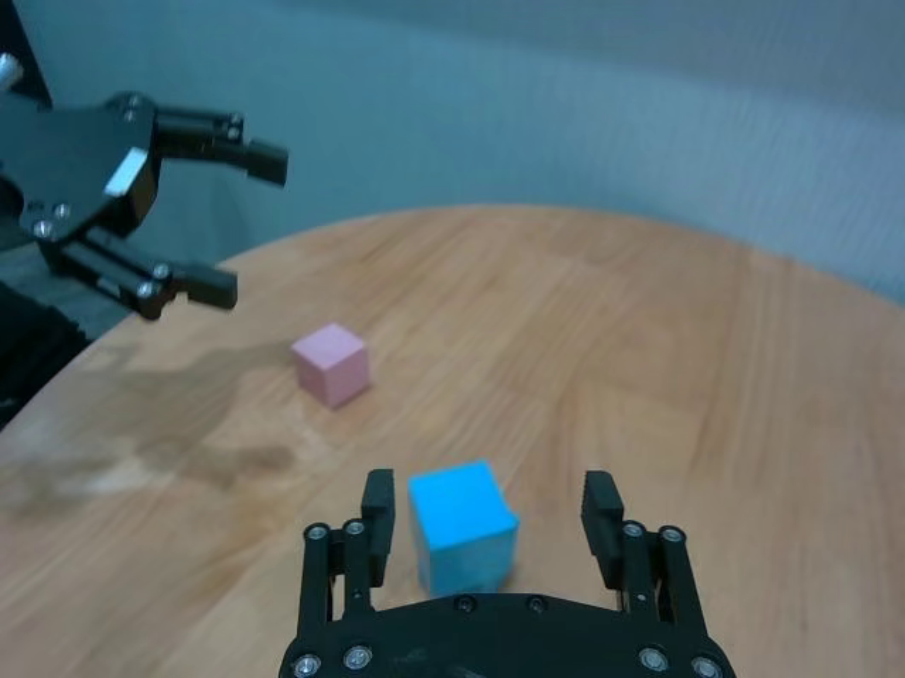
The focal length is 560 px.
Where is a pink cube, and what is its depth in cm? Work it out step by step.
Pixel: (331, 356)
Opposite edges: (315, 331), (349, 399)
Size in pixels = √((349 − 315)² + (399 − 331)²) = 76 px
Actual size ≈ 4.3 cm
Depth = focal length × actual size ÷ size in pixels = 560 × 4.3 ÷ 76 = 31.7 cm
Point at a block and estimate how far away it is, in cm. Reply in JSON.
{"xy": [463, 521], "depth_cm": 18.6}
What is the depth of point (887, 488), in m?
0.274
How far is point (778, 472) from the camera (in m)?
0.281
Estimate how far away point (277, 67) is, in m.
0.828
